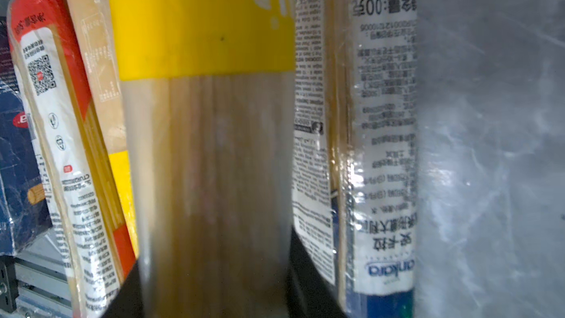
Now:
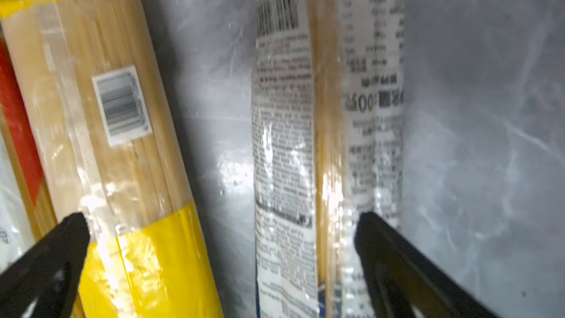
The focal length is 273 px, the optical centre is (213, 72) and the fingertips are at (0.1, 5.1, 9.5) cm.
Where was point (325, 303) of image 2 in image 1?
[338, 210]
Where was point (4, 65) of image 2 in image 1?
[60, 4]
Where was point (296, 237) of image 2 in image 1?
[309, 145]
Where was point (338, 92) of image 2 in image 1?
out of view
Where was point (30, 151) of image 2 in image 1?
[81, 75]
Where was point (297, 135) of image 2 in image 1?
[307, 44]
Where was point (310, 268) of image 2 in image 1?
[323, 175]
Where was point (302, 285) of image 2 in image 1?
[316, 194]
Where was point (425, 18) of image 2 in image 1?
out of view
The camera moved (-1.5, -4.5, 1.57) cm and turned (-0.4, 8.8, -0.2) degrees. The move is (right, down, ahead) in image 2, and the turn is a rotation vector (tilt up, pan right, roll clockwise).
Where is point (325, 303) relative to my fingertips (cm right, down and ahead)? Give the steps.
Same point in image 1: (338, 210)
Lens distortion: small
With the camera's turn undone = (338, 210) rotated by (0.4, -8.8, 0.2) degrees = (289, 200)
Disparity in y = 200 - 303 = -103 px
Pixels from centre = 200 - 72 = 128 px
Depth = (focal length * move down - pixels from centre * move ahead) / disparity = (273 * (-4.5) - 128 * 1.57) / (-103) = (-1228.5 - 200.96) / (-103) = -1429.46 / (-103) = 13.9 cm
Right of the camera ~ 5.7 cm
Down from the camera ~ 11.0 cm
From the fingertips = (right, down, depth) - fingertips = (5.7, 11.0, 13.9) - (0.1, 5.1, 9.5) = (5.6, 5.9, 4.4) cm
Between the fingers? no
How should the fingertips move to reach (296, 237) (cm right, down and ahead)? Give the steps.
Same point in image 1: (309, 145)
Lens distortion: small
With the camera's turn undone = (309, 145) rotated by (0.4, -8.8, 0.2) degrees = (264, 140)
Disparity in y = 140 - 237 = -97 px
Pixels from centre = 140 - 72 = 68 px
Depth = (focal length * move down - pixels from centre * move ahead) / disparity = (273 * (-4.5) - 68 * 1.57) / (-97) = (-1228.5 - 106.76) / (-97) = -1335.26 / (-97) = 13.8 cm
Right of the camera ~ 4.2 cm
Down from the camera ~ 7.8 cm
From the fingertips = (right, down, depth) - fingertips = (4.2, 7.8, 13.8) - (0.1, 5.1, 9.5) = (4.1, 2.7, 4.3) cm
Between the fingers? no
